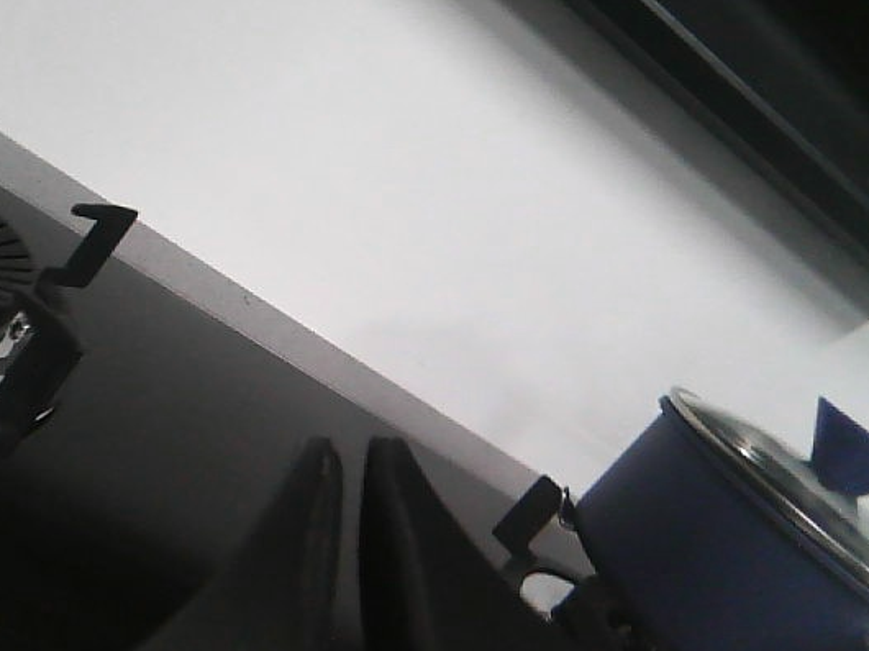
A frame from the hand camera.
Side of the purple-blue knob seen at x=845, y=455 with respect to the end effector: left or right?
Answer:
Right
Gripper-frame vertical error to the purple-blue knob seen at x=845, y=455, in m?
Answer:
0.157 m down
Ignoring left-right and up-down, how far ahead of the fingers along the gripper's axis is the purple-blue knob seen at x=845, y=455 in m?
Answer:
0.244 m
